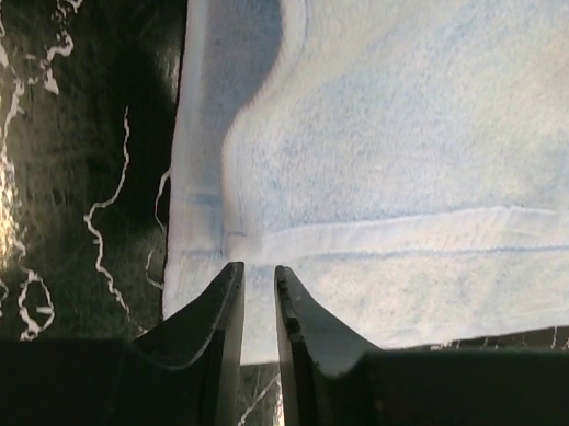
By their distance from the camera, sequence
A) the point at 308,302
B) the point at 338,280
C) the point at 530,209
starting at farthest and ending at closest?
1. the point at 530,209
2. the point at 338,280
3. the point at 308,302

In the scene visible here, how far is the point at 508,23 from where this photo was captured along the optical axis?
176mm

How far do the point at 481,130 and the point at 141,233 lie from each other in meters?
0.152

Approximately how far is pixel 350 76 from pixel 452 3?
4.6 centimetres

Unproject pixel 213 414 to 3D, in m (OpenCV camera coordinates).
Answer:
(-0.011, 0.030, 0.062)

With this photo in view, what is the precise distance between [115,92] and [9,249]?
0.066 meters

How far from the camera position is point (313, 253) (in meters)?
0.192

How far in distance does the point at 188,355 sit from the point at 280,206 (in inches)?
4.24

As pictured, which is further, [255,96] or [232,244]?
[232,244]

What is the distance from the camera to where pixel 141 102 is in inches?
5.48

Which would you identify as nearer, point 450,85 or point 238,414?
point 450,85

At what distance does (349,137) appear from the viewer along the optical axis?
17.1 centimetres

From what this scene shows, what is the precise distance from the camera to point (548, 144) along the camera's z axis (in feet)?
0.697

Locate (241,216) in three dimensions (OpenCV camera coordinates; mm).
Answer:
(-17, 1, 171)

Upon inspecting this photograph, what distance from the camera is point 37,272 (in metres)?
0.149

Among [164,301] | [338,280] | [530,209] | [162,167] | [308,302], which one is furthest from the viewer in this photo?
[530,209]

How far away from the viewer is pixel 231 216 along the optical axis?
0.555ft

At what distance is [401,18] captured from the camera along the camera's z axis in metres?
0.156

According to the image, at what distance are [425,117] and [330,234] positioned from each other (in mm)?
63

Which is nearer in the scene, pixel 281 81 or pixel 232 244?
pixel 281 81

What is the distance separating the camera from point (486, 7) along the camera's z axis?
0.554 feet

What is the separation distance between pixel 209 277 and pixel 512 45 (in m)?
0.159

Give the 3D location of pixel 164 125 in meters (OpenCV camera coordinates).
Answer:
(-0.041, -0.030, 0.145)
